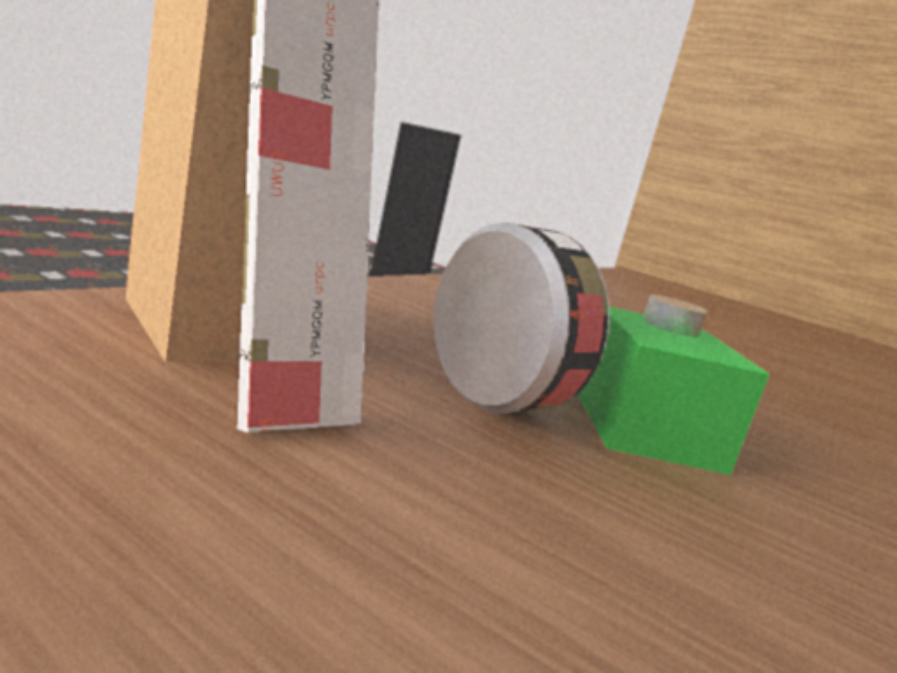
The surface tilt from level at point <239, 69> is 90°.
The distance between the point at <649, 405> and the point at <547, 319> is 6.4 centimetres.
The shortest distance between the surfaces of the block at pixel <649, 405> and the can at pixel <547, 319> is 1.3 centimetres.
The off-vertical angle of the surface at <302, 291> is 17°.
